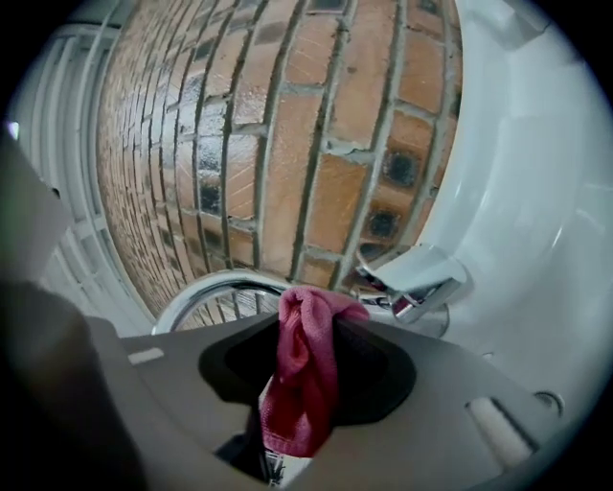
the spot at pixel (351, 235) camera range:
17 centimetres
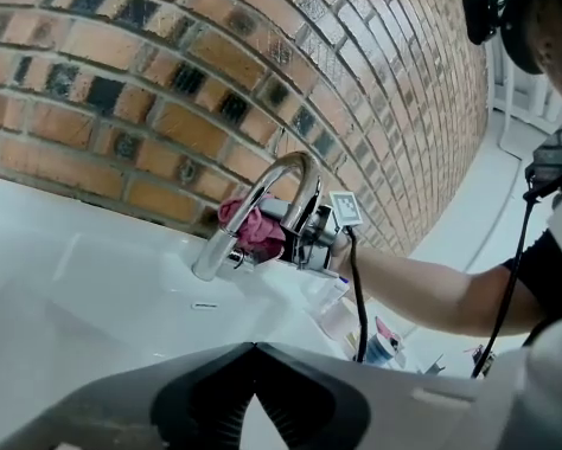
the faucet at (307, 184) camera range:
17 centimetres
